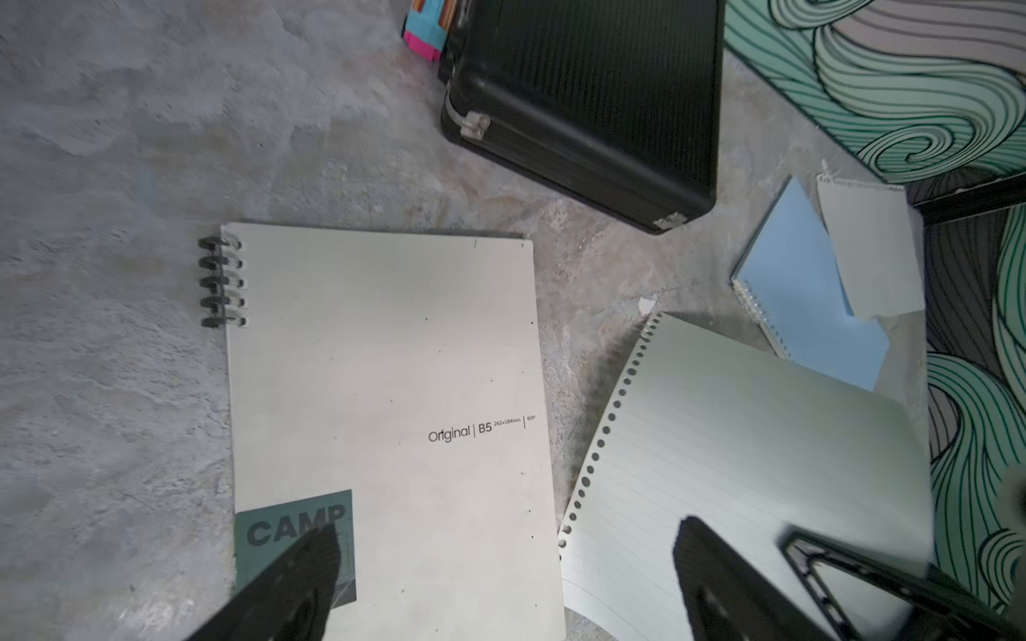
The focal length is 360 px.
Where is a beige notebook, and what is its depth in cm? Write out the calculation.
Pixel: (388, 389)
Edges: (232, 445), (546, 418)
Size in pixels = √((546 − 232)² + (445 − 418)²) = 315 px
Real size ≈ 18.7 cm
Distance from the camera = focal length × real size / size in pixels = 360 × 18.7 / 315 = 21.4 cm
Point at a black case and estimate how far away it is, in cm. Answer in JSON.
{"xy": [582, 100], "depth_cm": 22.9}
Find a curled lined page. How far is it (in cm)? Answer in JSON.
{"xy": [721, 455], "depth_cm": 23.9}
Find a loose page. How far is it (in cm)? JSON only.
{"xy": [865, 250], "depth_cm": 48.1}
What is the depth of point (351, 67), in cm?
23.6
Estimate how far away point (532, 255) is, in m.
0.27
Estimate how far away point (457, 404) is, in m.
0.24
